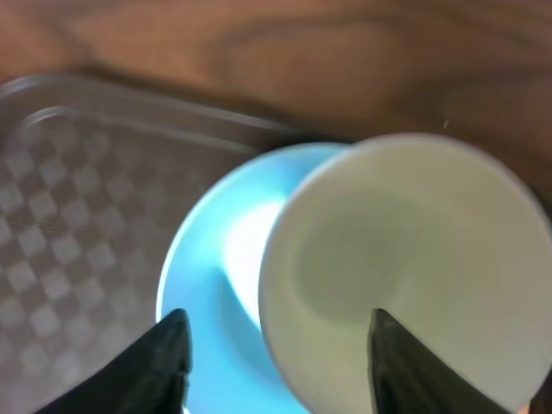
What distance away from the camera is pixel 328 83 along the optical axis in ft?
0.62

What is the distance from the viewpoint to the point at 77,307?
0.18m

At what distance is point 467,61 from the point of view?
19.2 cm

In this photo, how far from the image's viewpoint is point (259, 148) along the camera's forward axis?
185 millimetres

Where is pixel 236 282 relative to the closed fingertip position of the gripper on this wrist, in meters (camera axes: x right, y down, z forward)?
(-0.018, 0.001, 0.079)

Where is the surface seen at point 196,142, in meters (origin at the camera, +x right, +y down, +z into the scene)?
(-0.040, -0.032, 0.185)

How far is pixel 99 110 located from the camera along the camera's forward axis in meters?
0.19

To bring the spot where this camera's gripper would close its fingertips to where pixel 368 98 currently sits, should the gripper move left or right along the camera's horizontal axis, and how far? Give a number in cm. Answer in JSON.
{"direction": "right", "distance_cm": 4.8}

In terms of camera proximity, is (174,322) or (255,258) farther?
(255,258)

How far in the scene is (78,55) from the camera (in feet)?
0.63

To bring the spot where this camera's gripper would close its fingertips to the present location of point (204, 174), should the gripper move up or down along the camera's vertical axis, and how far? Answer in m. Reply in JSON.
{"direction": "up", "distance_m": 0.051}

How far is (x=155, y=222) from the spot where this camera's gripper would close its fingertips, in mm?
107

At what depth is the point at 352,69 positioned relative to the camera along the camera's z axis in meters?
0.19

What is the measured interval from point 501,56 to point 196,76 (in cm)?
15.9

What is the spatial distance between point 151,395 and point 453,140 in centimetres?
17.7

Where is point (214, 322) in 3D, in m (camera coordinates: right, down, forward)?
(-0.026, 0.050, 0.161)

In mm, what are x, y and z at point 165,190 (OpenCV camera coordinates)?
(-54, -8, 183)

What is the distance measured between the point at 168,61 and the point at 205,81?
22 mm

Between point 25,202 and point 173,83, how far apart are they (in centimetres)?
9.3

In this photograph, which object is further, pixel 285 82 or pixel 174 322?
pixel 285 82

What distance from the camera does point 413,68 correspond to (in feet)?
0.63

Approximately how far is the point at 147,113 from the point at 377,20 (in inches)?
5.06

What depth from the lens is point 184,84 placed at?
0.19 meters

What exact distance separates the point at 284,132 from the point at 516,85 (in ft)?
0.40

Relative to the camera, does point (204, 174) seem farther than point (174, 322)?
Yes
